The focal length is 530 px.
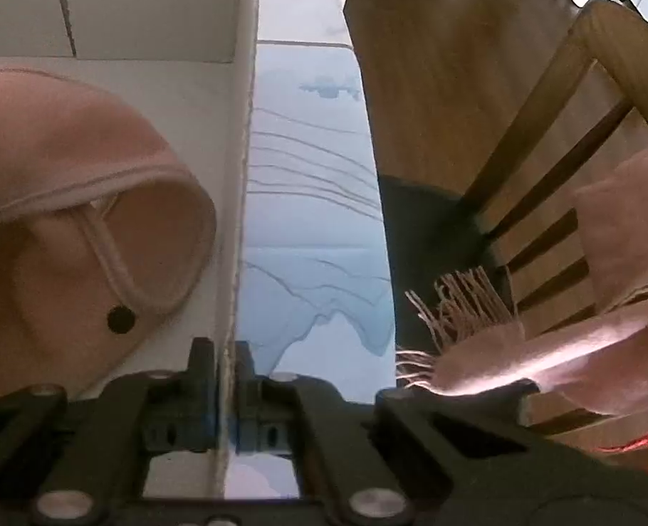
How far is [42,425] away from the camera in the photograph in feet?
0.244

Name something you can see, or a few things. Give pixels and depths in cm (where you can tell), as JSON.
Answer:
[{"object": "hat", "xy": [65, 141]}, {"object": "blue-patterned mat", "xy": [307, 183], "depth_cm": 25.7}, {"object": "wooden chair", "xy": [592, 141]}]

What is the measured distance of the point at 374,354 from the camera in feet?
0.746

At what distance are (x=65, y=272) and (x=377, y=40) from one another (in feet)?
4.646

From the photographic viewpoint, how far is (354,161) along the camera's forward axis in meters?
0.268

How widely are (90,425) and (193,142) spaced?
0.201 metres

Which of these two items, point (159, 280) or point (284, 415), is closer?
point (284, 415)

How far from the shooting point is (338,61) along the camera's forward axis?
0.298m

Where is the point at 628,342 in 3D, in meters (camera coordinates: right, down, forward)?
(0.264, 0.069, 0.398)

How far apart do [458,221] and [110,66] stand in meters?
0.465

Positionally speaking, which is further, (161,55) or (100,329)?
(161,55)

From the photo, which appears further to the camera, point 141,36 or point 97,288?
point 141,36

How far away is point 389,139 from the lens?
1.261m

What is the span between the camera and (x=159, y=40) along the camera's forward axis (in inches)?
10.48

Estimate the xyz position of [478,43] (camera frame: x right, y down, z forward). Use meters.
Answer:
(0.498, -0.667, 1.501)

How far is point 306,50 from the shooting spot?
0.297m

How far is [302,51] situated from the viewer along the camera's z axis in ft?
0.972

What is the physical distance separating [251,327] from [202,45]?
0.162 metres
